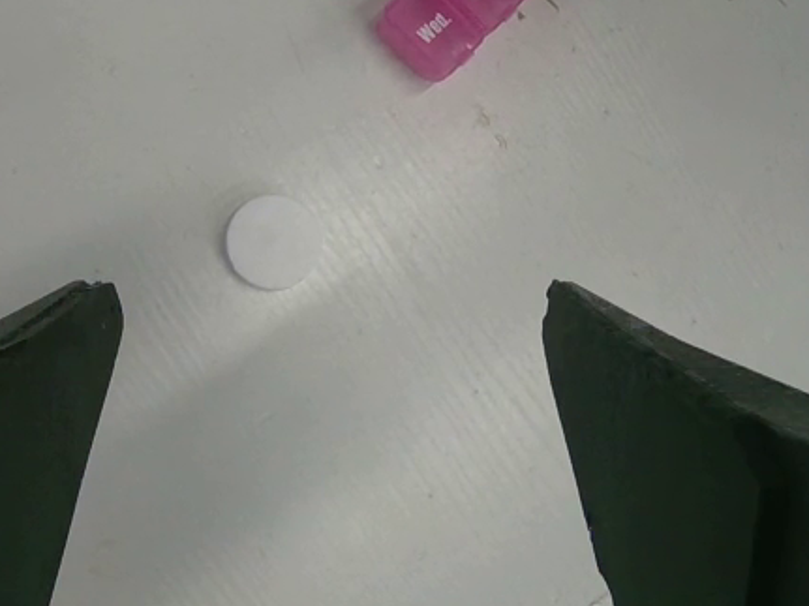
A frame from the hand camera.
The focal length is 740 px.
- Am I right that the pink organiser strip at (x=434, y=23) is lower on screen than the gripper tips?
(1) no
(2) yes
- (1)
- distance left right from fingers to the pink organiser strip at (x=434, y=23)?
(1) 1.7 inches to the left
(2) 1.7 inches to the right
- (2)
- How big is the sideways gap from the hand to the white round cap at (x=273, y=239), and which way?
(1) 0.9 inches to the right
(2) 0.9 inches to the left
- (2)
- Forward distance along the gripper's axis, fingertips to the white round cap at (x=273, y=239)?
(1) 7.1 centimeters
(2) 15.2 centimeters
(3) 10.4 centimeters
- (3)
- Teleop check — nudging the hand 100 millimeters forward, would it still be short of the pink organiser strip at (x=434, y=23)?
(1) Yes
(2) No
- (1)
